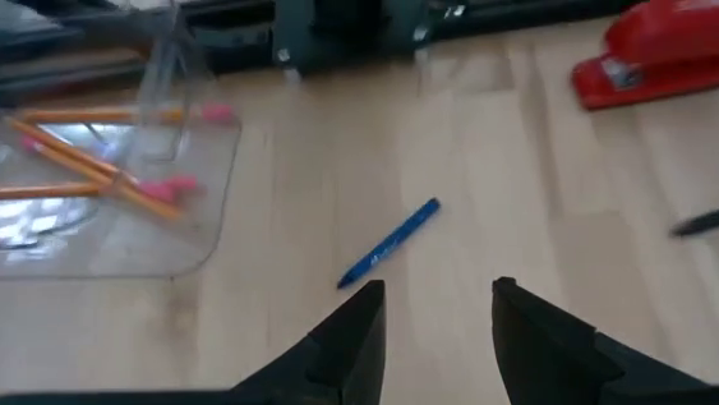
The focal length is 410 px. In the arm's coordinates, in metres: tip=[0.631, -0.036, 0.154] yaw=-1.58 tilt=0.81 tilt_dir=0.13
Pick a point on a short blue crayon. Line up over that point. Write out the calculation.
Short blue crayon: at (388, 243)
Where the gripper would land: (461, 369)
Offset right in the picture: about -0.044 m
Offset up in the picture: about 0.081 m
Picture right, in the arm's axes = (cos(yaw), sin(yaw)) = (cos(-1.58), sin(-1.58)) = (-0.009, -1.000)
Picture up, in the arm's axes = (-sin(yaw), cos(yaw)) = (1.000, -0.009)
Move = offset right * picture right + offset up * picture up = -0.044 * (-0.009, -1.000) + 0.081 * (1.000, -0.009) = (0.081, 0.043) m
New position = tip + move = (0.631, -0.036) + (0.081, 0.043) = (0.712, 0.007) m
Distance to move = sqrt(0.081^2 + 0.043^2) = 0.092 m
Lined up to begin with (within 0.02 m)? 0.092 >= 0.02, so no
